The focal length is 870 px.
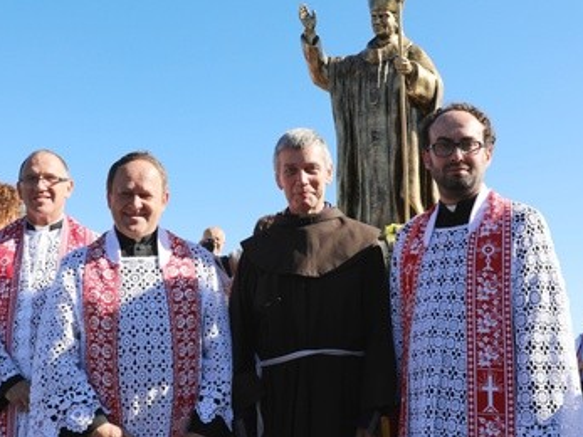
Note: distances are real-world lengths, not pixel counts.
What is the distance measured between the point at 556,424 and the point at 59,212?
2.46m

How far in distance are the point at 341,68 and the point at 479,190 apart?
370 cm

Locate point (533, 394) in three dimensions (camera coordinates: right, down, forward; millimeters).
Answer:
(888, 648, 3290)

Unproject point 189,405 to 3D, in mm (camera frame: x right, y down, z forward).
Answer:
(-418, 766, 3521)

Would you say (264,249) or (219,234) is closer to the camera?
(264,249)

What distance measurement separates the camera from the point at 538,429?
3262 mm

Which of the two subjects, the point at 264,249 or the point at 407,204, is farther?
the point at 407,204

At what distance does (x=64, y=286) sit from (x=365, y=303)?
1.27 m

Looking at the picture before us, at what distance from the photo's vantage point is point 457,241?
3596mm

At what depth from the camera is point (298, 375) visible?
142 inches

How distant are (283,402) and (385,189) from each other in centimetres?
366

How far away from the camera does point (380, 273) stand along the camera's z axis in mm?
3778

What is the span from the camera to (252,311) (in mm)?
3788

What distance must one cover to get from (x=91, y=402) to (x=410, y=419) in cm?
126

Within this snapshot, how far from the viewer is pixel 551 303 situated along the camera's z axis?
3.40 meters

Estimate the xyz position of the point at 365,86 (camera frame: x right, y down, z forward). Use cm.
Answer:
(59, -105, 708)

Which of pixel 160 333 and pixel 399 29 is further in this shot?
pixel 399 29

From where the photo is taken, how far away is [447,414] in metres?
3.42

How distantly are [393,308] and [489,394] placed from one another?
56 centimetres

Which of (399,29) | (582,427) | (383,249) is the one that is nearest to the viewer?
(582,427)

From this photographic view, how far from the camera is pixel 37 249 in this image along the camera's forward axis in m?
4.13

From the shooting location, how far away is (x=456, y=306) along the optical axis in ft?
11.4

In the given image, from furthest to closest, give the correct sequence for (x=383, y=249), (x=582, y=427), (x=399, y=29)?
(x=399, y=29) → (x=383, y=249) → (x=582, y=427)
